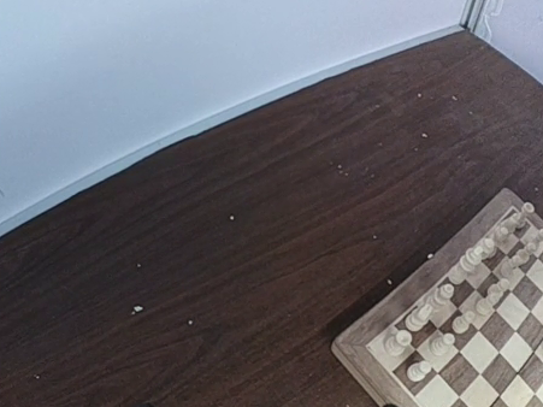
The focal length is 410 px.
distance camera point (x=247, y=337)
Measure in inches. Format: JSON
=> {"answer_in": 14.1}
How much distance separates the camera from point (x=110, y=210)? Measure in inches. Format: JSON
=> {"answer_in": 17.3}
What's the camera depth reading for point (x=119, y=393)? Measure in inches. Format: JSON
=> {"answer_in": 12.7}
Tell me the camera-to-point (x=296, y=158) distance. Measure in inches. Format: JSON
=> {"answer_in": 19.1}
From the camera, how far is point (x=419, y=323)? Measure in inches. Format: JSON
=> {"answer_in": 12.9}
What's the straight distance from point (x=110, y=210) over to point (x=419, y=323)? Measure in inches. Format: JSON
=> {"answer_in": 13.6}
